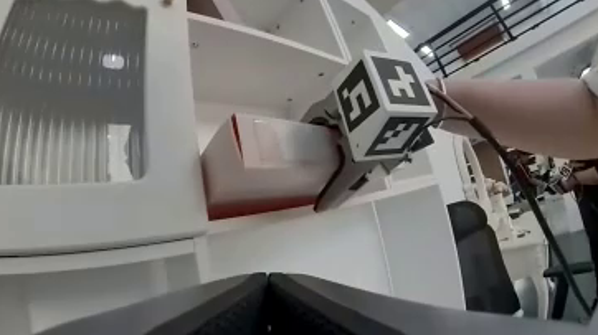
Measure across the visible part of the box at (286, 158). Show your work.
Actual size ≈ 15.7 cm
Opposite edges: (202, 170), (339, 151)
Size in pixels = √((339 − 202)² + (170 − 151)²) = 138 px
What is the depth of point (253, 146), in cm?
23.7
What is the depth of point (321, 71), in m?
0.547
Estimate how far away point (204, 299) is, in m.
0.080
